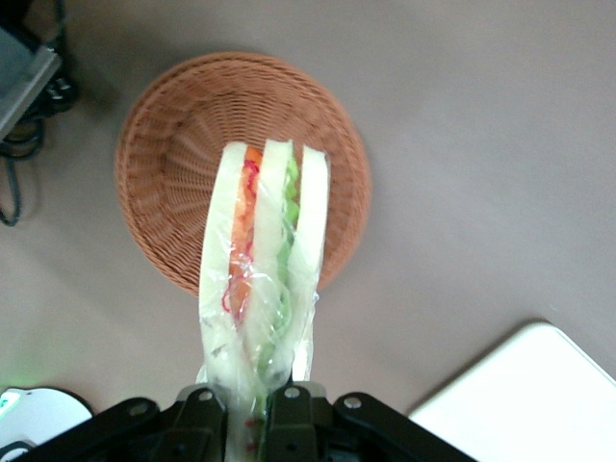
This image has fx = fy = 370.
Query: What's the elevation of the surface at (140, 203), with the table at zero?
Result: 3.8 centimeters
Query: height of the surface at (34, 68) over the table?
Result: 6.7 centimeters
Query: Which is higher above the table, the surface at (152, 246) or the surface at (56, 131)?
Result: the surface at (152, 246)
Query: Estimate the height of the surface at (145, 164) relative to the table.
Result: 3.0 centimeters
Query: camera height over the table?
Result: 46.3 centimeters
